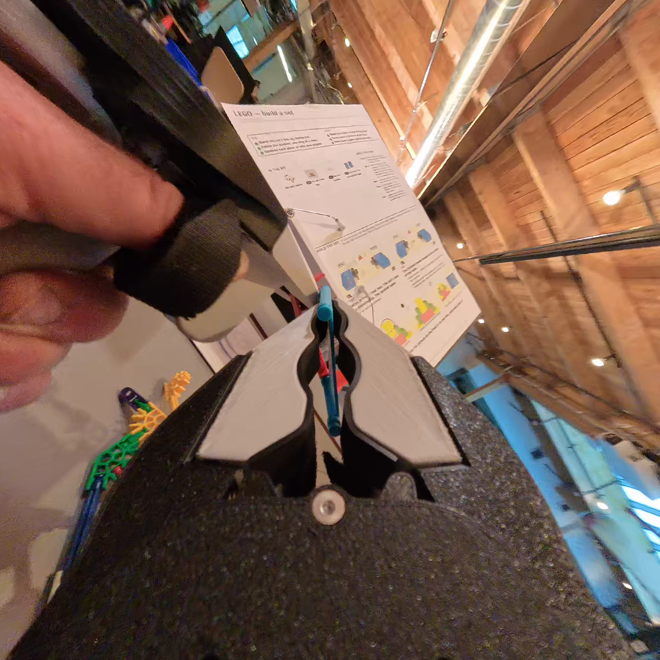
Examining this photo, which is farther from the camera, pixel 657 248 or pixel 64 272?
pixel 657 248

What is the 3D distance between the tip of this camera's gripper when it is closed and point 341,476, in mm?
246

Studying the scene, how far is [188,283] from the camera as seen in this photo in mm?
84

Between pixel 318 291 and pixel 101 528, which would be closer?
pixel 101 528

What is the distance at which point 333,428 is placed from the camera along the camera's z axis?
4.54 inches

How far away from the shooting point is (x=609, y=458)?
3.660 metres

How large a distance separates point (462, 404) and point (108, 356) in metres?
0.268

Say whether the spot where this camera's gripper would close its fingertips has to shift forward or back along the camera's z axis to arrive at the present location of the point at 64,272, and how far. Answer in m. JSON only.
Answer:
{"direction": "back", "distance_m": 0.071}

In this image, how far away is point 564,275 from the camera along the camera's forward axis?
12.634ft

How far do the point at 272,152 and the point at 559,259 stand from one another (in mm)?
4697

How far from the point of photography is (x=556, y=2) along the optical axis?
2170 mm

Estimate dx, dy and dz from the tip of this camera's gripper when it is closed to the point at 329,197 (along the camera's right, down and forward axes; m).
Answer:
(-0.001, -0.173, 0.240)

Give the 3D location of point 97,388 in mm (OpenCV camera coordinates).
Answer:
(-175, 44, 209)

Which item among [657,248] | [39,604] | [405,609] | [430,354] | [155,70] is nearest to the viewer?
[405,609]

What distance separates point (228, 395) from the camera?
0.260 ft

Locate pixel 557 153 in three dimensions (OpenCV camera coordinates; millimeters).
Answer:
(2363, -1834, 2878)

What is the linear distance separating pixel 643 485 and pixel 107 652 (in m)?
5.293

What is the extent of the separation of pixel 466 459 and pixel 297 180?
388mm

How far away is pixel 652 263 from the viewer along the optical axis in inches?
103.57

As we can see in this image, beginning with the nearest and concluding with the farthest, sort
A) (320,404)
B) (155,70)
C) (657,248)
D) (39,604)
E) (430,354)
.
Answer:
(155,70), (39,604), (430,354), (320,404), (657,248)

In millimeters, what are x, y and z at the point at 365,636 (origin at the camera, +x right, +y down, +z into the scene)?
(5, 42, 38)

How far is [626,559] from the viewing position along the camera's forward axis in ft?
15.353

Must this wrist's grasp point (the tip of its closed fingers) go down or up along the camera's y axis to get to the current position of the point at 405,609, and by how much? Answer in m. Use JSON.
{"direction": "down", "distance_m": 0.055}

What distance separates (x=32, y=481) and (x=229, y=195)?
0.193 metres

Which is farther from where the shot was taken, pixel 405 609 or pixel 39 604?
pixel 39 604

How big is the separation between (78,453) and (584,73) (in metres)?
3.811

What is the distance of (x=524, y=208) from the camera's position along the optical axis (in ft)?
12.664
